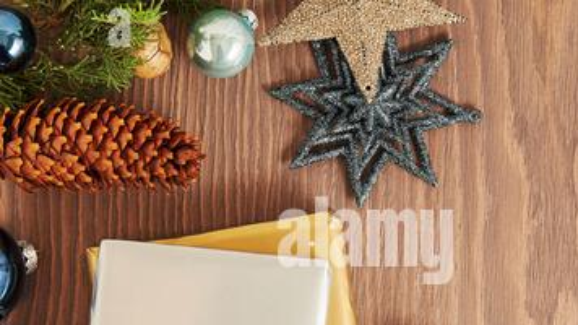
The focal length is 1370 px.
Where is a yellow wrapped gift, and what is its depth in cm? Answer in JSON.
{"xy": [294, 246], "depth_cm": 75.0}
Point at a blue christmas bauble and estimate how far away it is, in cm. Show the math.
Location: (223, 43)
Edges: (198, 67), (250, 12)
Size in the image = sqrt((250 - 198)**2 + (67 - 12)**2) = 76 px
Physical size ~ 4.1 cm
Depth = focal length * physical size / size in the image = 1370 * 4.1 / 76 = 73.9 cm
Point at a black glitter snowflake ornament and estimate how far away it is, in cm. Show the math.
Location: (374, 117)
Edges: (271, 95), (478, 111)
Size in the image = sqrt((478 - 271)**2 + (111 - 95)**2) = 208 px
Physical size ~ 11.6 cm
Depth = focal length * physical size / size in the image = 1370 * 11.6 / 208 = 76.4 cm
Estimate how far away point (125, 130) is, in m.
0.720
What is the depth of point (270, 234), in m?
0.753
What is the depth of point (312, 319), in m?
0.727
